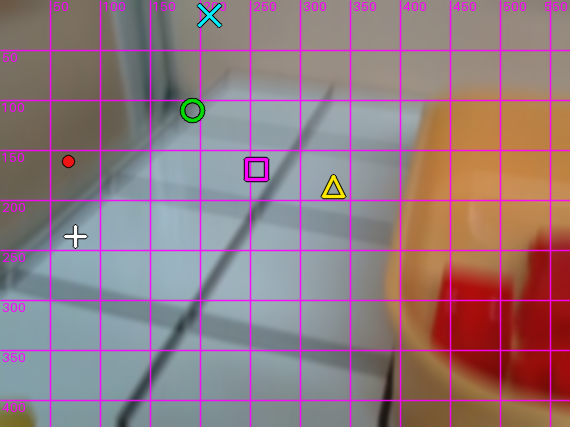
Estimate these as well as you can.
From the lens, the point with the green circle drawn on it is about 47.5 centimeters away.
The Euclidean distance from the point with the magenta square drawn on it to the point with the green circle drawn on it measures 11.4 centimeters.
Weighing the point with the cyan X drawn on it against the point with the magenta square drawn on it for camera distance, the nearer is the point with the magenta square drawn on it.
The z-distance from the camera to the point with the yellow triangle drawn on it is 37.5 centimeters.
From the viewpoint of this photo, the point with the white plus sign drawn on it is 32.8 centimeters away.
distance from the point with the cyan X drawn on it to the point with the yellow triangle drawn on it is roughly 22.6 centimeters
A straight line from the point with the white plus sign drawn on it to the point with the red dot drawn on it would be 14.5 centimeters long.
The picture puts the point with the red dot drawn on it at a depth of 45.3 centimeters.
